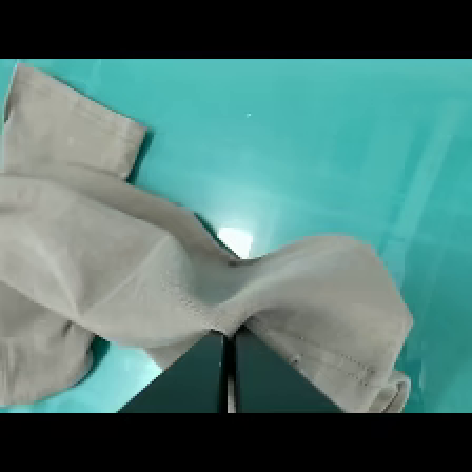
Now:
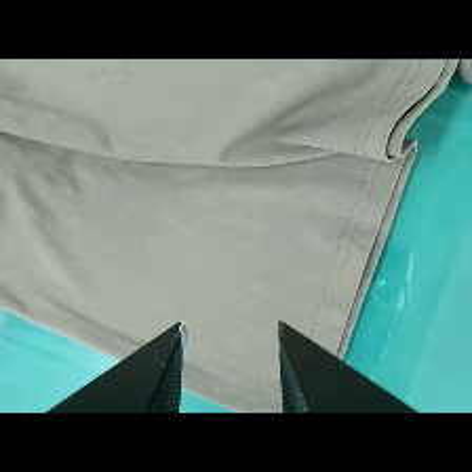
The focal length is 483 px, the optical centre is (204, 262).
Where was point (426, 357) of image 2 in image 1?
out of view
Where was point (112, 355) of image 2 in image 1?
hidden
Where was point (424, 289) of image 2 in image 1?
out of view
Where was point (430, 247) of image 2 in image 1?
out of view
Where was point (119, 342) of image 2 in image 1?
hidden
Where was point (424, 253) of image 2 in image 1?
out of view
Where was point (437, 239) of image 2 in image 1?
out of view
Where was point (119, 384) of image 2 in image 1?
on the gripper
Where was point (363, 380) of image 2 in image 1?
on the gripper
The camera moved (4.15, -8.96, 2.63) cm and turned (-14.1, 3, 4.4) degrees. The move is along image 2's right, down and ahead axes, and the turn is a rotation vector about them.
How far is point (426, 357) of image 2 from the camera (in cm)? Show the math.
In image 1: out of view, so can't triangulate
Depth ≈ 33.9 cm
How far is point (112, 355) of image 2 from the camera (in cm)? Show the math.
In image 1: hidden, so can't triangulate
Depth ≈ 42.5 cm
